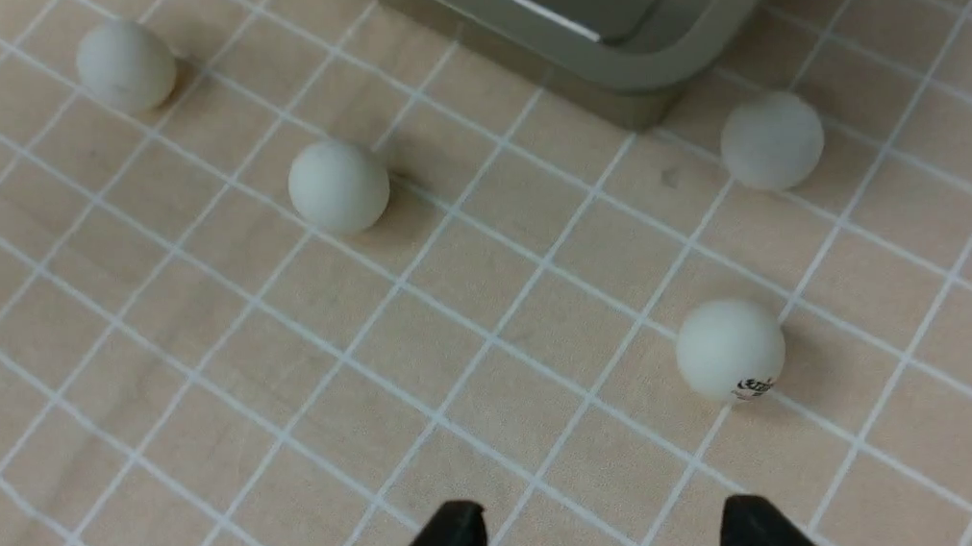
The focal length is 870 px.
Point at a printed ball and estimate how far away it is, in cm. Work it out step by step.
Pixel: (127, 63)
Edge pixels: (95, 98), (156, 36)
Size in pixels = sqrt((156 - 95)^2 + (98 - 36)^2) = 87 px
Real size ≈ 3.8 cm
Depth = focal length * real size / size in pixels = 870 * 3.8 / 87 = 38.0 cm
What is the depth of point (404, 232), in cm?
37.8
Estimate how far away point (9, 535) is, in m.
0.353
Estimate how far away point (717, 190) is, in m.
0.371
